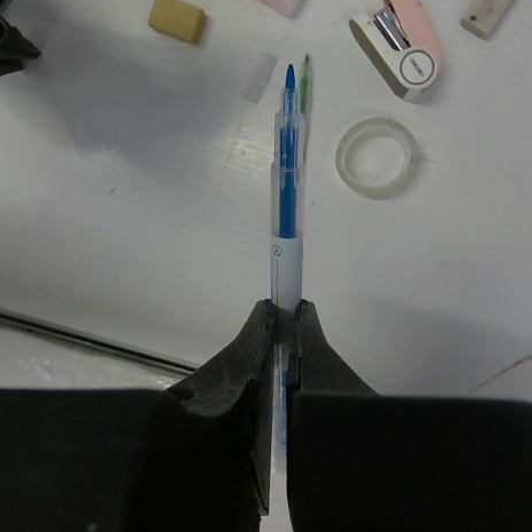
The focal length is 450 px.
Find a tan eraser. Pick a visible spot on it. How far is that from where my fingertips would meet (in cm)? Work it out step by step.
Where the fingertips would meet: at (286, 314), depth ≈ 14.9 cm
Tan eraser: at (179, 17), depth ≈ 29.5 cm
Ahead = object depth - fingertip depth = 29.5 - 14.9 = 14.6 cm
Right of the fingertips ≈ -7.7 cm
Down from the fingertips ≈ -17.7 cm
Total distance = √(ahead² + right² + down²) = √(14.6² + (-7.7)² + (-17.7)²) = 24.2 cm
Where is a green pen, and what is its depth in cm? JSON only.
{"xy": [306, 82], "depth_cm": 30.3}
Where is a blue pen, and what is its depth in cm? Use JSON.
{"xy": [286, 191], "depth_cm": 12.4}
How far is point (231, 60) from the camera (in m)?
0.305
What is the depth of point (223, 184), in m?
0.315
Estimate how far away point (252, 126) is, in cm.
30.9
